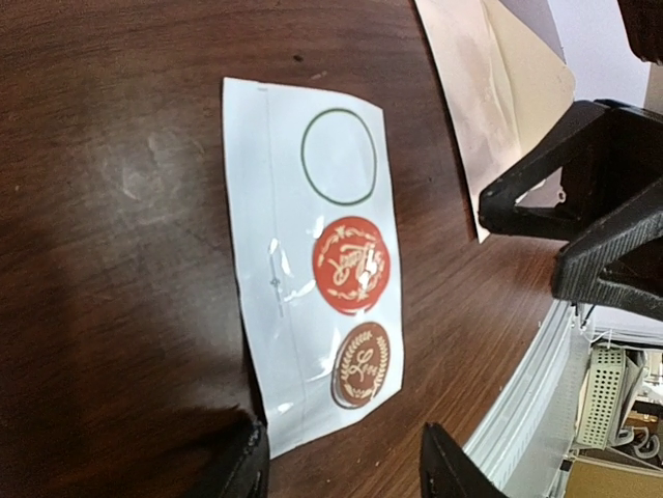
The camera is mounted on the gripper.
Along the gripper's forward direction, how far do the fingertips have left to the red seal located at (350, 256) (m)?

around 0.045m

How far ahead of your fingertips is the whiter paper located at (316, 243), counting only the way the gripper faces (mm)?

around 37mm

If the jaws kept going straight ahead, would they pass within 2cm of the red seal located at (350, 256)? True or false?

false

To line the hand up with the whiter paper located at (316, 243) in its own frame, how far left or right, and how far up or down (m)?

0.009m to the left, 0.047m up

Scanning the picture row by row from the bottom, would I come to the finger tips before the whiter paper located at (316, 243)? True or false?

true

